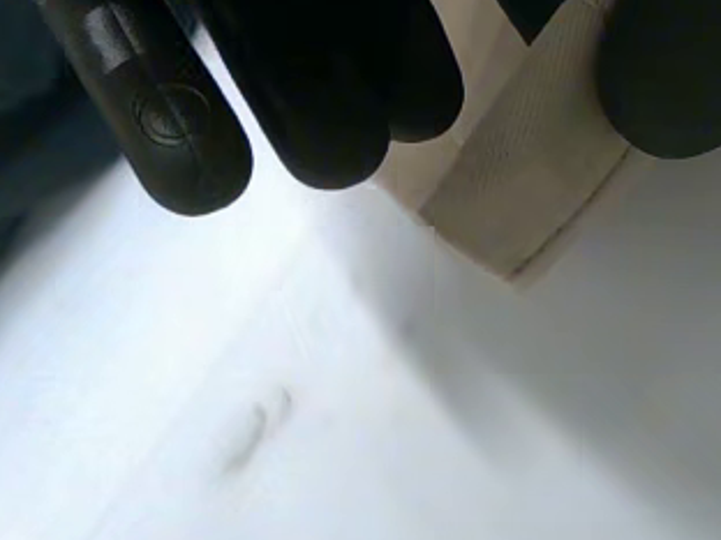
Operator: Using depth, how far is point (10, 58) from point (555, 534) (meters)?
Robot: 0.220 m.
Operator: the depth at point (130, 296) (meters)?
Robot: 0.295 m.
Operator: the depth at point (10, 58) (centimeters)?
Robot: 28.9 cm.
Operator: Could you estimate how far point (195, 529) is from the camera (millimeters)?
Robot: 238 mm.
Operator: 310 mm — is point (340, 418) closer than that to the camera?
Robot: Yep.
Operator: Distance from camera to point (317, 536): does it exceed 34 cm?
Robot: Nope.
